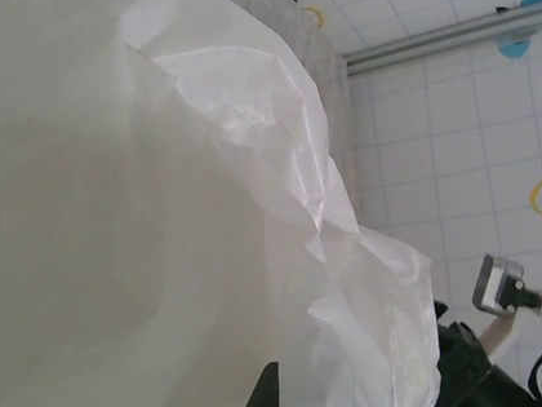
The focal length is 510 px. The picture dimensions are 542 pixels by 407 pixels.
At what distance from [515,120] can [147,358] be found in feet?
2.397

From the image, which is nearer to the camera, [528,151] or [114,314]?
[114,314]

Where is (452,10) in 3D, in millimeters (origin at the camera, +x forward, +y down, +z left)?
(789, -302, -285)

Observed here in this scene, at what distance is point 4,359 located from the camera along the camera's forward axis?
0.238 meters

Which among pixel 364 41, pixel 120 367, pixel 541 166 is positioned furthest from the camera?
pixel 364 41

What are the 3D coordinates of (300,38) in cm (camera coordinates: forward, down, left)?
(67.8, -22.0, -3.9)

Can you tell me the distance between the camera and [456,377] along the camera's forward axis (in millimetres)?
331

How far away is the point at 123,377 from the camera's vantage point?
0.260 m

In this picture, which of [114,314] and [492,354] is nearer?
[114,314]

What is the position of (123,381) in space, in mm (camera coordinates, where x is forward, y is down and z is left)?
(260, 92, 76)

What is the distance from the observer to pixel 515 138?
793mm

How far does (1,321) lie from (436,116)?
76.3 centimetres

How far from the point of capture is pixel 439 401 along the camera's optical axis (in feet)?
1.104

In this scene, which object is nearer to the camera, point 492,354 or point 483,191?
point 492,354

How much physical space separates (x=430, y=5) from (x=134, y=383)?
2.359ft

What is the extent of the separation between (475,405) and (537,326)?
18.70 inches

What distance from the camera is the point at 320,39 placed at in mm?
757

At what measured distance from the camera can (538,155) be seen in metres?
0.775

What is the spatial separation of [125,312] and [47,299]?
4.0cm

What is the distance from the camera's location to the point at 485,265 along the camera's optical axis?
1.218 feet

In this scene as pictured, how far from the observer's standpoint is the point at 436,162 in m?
0.842

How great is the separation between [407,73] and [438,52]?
61 millimetres

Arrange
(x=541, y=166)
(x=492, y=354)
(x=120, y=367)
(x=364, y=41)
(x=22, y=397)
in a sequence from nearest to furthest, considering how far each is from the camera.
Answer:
(x=22, y=397) < (x=120, y=367) < (x=492, y=354) < (x=541, y=166) < (x=364, y=41)
